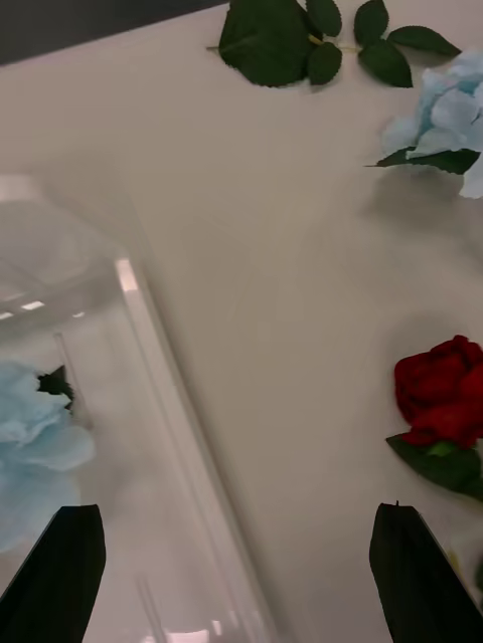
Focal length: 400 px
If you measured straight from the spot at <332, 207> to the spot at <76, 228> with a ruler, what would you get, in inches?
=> 8.3
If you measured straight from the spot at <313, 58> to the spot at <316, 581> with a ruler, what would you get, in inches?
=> 17.1
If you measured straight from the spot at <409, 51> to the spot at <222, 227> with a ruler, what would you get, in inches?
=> 10.2
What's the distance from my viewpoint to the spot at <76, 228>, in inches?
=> 9.4
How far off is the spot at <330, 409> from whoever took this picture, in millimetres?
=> 312
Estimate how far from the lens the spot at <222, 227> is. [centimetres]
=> 33.1
